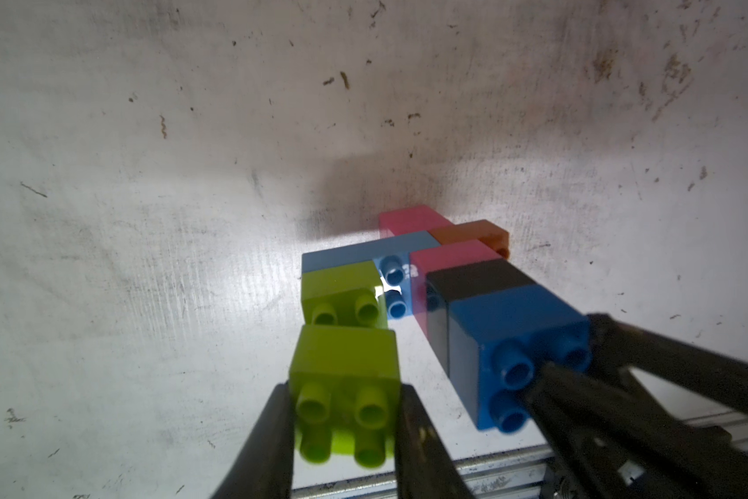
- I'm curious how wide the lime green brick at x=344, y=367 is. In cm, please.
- roughly 3.1 centimetres
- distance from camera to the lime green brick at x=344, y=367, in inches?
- 3.4 inches or so.
